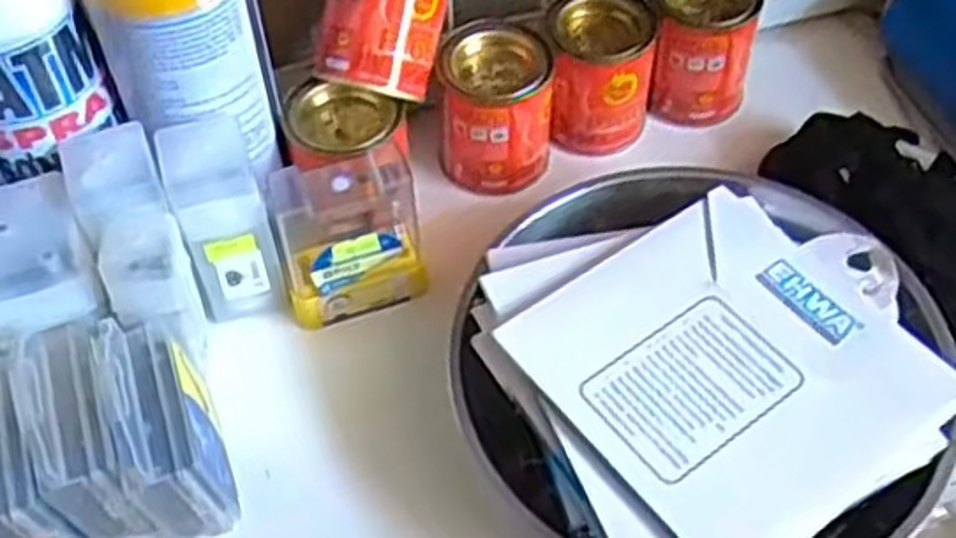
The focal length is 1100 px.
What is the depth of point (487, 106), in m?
0.512
